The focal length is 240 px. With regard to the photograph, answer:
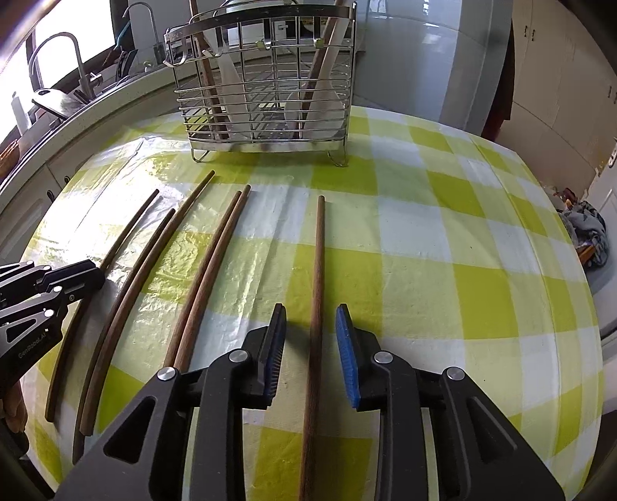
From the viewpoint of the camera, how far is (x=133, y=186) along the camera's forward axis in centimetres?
21.0

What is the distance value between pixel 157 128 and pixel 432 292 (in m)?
0.45

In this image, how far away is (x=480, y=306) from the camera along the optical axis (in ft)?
0.43

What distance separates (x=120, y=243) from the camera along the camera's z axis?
0.536 feet

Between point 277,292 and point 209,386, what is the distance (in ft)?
0.27

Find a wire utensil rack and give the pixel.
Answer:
[266, 92]

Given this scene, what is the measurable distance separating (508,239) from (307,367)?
208 millimetres

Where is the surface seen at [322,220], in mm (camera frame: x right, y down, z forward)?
(10, -25, 173)

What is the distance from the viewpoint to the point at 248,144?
0.19 metres

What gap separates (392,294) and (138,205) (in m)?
0.24

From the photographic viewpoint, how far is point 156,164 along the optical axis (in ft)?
0.76

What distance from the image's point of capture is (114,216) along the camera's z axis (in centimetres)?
18.3

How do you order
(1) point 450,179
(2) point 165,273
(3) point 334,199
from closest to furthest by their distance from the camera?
(2) point 165,273
(3) point 334,199
(1) point 450,179

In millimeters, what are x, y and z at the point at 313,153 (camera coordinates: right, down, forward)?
(3, -102, 225)

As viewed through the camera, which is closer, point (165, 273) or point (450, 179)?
point (165, 273)

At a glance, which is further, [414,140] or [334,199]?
[414,140]

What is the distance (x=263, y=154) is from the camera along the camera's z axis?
22.7 centimetres

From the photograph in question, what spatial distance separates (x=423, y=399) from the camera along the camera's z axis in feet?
0.20
